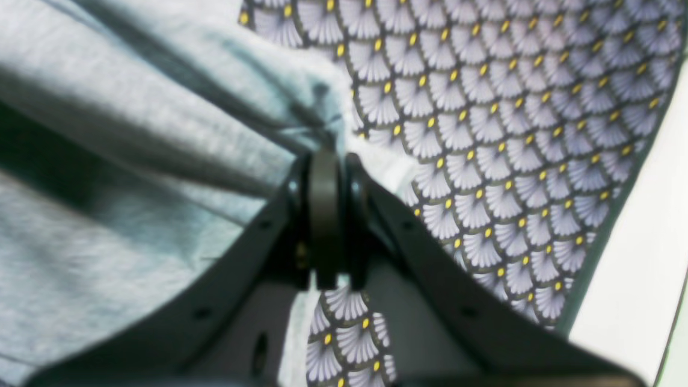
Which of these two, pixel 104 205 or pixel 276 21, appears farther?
pixel 276 21

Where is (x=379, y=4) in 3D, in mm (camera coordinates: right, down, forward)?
(24, -129, 227)

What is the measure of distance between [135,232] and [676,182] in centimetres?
44.9

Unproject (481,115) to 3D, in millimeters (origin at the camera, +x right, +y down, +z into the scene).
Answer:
(103, -58, 249)

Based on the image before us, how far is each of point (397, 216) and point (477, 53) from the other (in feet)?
0.71

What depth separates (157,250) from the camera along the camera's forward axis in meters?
0.17

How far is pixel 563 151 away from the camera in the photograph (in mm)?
269

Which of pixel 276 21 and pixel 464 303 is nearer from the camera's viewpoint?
pixel 464 303

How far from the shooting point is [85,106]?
127 millimetres

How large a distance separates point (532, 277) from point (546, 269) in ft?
0.05

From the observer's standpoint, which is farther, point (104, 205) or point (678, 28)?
point (678, 28)

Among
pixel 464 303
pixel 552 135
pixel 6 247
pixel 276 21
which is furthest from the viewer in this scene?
pixel 552 135

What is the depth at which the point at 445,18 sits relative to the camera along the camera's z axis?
9.54 inches

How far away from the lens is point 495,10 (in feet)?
0.84

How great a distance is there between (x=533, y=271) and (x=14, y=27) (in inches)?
13.04

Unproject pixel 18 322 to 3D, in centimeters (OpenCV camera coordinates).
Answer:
(-15.9, 6.3, 15.5)

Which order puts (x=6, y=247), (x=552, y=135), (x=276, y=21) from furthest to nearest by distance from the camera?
(x=552, y=135) > (x=276, y=21) > (x=6, y=247)

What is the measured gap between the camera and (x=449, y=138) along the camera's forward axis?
0.24 meters

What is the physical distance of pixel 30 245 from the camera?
151 mm

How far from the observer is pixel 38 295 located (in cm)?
15.4

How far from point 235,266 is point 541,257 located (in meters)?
0.27

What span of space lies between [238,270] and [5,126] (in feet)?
0.54

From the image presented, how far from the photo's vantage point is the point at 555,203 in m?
0.27
